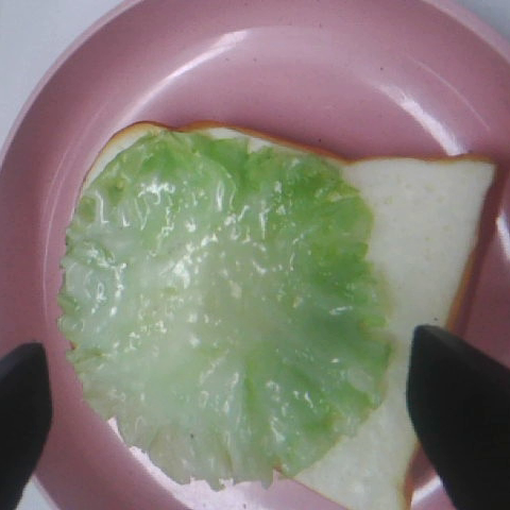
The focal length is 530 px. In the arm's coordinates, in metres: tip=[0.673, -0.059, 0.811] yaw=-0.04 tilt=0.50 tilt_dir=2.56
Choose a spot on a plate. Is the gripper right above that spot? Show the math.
Plate: pixel (357, 79)
Going straight down, the gripper lands at: (277, 324)
Offset right in the image ≈ 0.016 m
Offset up in the image ≈ 0.076 m
Image right, in the arm's axes = (cos(yaw), sin(yaw)) = (cos(-0.04), sin(-0.04)) = (0.999, -0.040)
Image up, in the arm's axes = (-sin(yaw), cos(yaw)) = (0.040, 0.999)
Move = offset right × image right + offset up × image up = 0.016 × (0.999, -0.040) + 0.076 × (0.040, 0.999) = (0.019, 0.075) m
New position = tip + move = (0.673, -0.059) + (0.019, 0.075) = (0.692, 0.016) m
Length of the move = √(0.019² + 0.075²) = 0.077 m
Lined up (within 0.02 m)? 0.077 ≥ 0.02, so no
